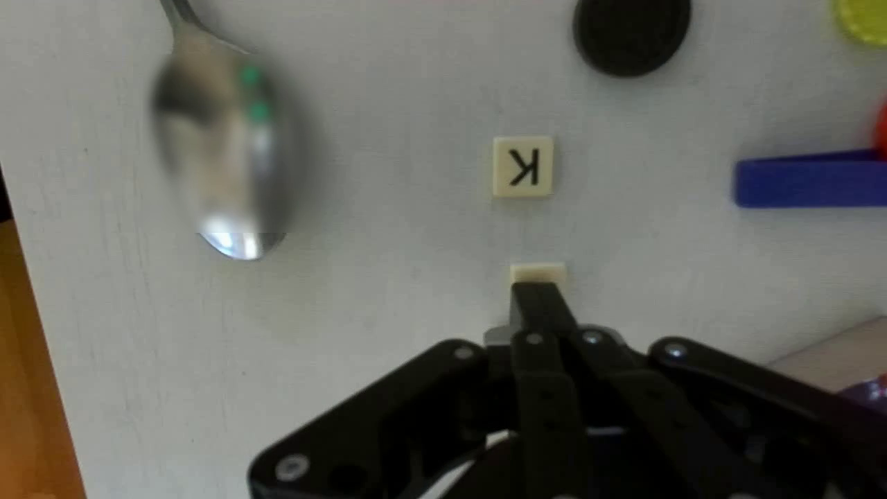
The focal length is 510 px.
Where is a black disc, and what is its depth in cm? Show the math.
Position in the image: (631, 32)
Opposite edges: (574, 39), (684, 39)
Span in the image = 684 − 574 = 110 px
Actual span ≈ 3.0 cm
Distance = focal length × actual span ÷ span in the image = 510 × 3.0 ÷ 110 = 13.9 cm
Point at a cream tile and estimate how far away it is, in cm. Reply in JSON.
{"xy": [538, 271], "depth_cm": 17.4}
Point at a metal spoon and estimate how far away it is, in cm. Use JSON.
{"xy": [222, 145], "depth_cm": 13.7}
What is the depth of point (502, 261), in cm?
17.3
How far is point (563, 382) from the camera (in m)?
0.101
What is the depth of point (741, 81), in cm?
15.3
